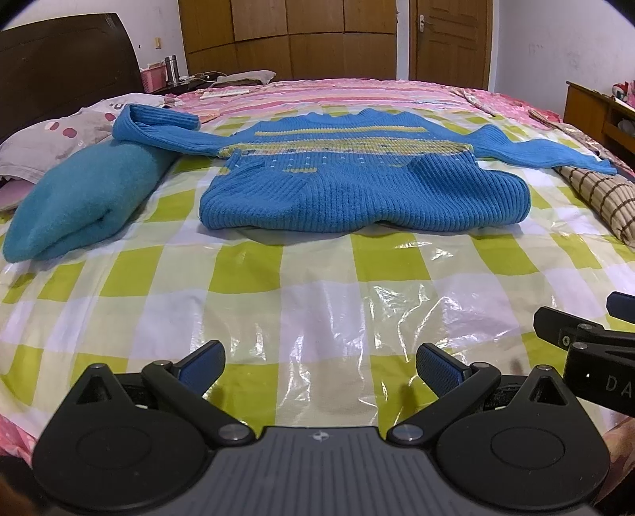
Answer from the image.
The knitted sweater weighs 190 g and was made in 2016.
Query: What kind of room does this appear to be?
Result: A bedroom
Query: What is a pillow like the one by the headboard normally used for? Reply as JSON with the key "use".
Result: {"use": "resting the head on while sleeping"}
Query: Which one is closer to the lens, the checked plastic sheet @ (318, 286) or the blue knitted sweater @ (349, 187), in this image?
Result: checked plastic sheet
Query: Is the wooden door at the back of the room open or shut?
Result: Shut
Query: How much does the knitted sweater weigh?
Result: 190 g
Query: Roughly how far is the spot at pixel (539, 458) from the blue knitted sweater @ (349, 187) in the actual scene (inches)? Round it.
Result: 9
